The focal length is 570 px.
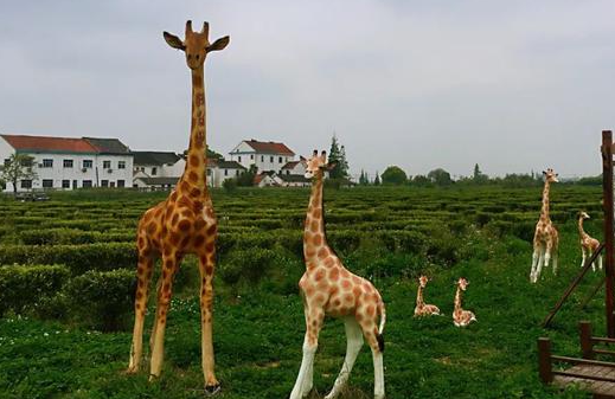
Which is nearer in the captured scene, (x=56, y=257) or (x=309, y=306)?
(x=309, y=306)

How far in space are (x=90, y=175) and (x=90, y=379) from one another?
6130cm

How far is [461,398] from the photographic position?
556 centimetres

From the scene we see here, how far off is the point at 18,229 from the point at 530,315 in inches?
581

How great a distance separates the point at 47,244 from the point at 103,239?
1525 mm

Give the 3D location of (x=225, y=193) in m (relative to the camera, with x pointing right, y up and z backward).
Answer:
(-6.73, 0.49, -47.50)

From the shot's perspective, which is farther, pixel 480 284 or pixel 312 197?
pixel 480 284

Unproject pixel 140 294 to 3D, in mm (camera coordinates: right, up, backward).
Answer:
(-1900, -1079, -6570)

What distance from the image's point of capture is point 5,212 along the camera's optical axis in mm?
24241

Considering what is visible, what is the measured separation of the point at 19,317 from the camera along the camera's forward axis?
852 cm

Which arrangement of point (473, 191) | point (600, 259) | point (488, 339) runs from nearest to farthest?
point (488, 339)
point (600, 259)
point (473, 191)

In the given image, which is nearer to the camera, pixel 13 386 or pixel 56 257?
pixel 13 386

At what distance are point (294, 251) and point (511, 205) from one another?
54.2 ft

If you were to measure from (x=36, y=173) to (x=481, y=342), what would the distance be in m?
58.6

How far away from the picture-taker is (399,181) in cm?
7817

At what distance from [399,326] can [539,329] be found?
1.95 metres

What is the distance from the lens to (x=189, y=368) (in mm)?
6687

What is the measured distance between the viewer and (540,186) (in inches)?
2169

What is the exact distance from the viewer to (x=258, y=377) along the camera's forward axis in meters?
6.31

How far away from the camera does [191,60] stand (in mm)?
6278

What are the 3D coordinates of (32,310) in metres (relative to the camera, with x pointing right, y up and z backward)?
(-4.18, -1.69, -8.81)

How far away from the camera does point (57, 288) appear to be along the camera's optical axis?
357 inches

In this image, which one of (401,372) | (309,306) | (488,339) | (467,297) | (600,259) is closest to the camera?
(309,306)
